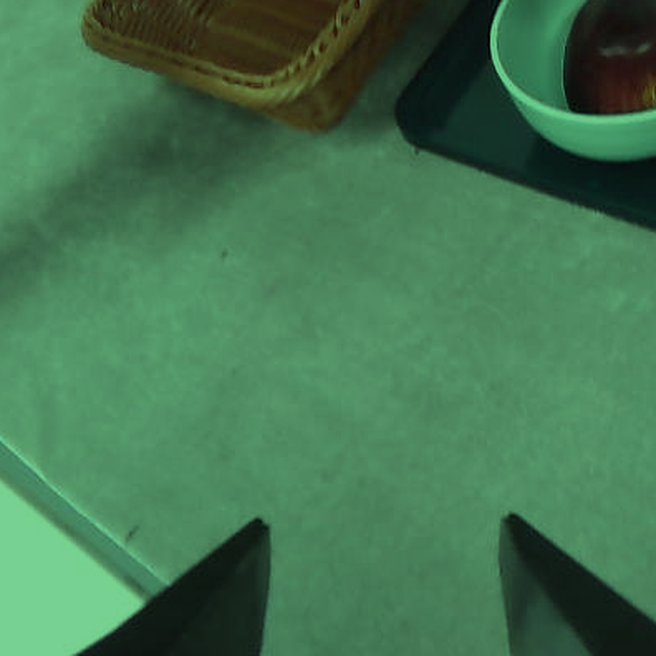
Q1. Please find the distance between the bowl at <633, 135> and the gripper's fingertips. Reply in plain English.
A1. It's 245 millimeters.

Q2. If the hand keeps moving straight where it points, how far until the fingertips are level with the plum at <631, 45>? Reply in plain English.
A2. About 237 millimeters, forward only.

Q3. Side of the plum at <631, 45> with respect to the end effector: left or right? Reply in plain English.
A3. My answer: right.

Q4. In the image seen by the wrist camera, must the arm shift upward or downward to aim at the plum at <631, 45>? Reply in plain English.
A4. I'd say up.

